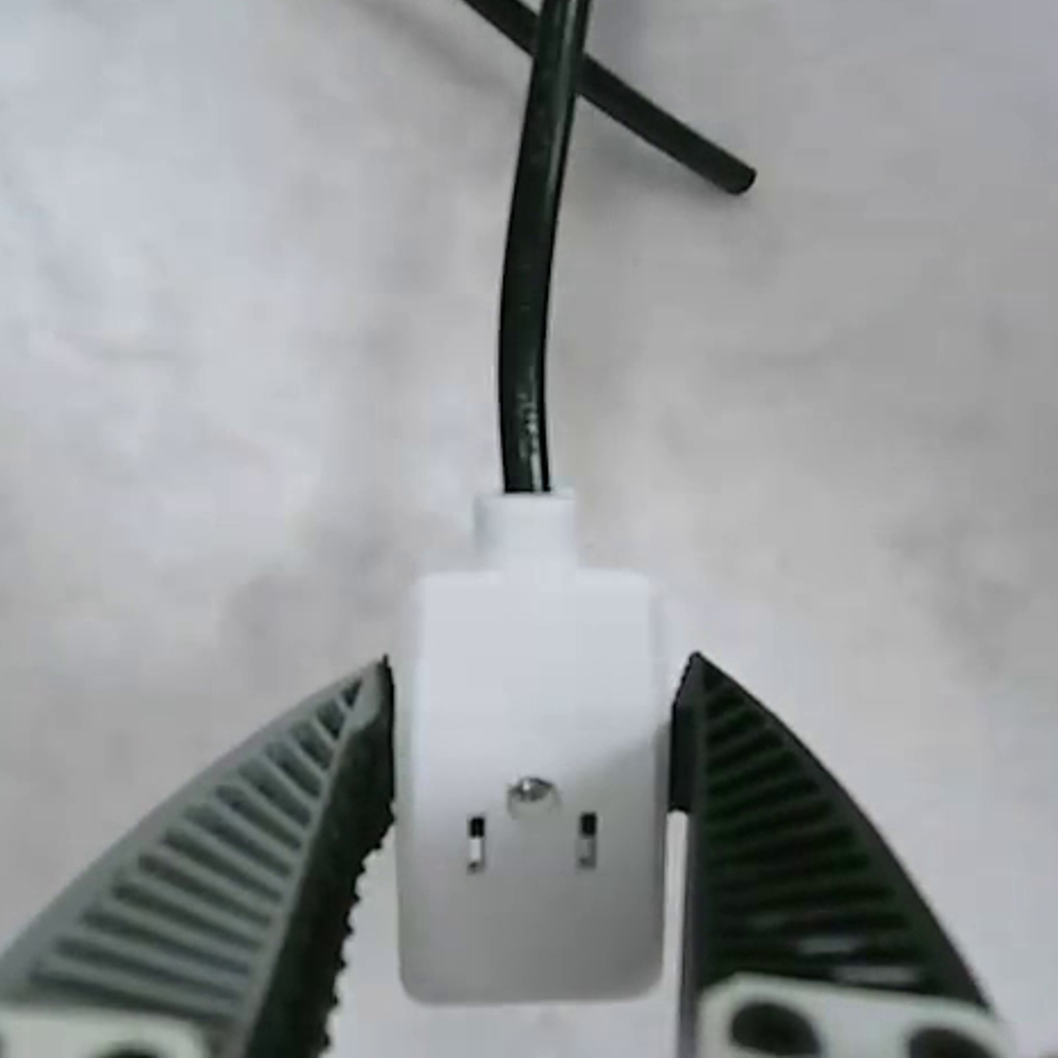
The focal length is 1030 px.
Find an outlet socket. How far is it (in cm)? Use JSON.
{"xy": [529, 749], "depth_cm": 11.3}
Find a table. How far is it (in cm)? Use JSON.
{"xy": [83, 419], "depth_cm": 14.7}
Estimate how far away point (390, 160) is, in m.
0.131
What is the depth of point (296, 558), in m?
0.152
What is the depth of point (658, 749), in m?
0.113
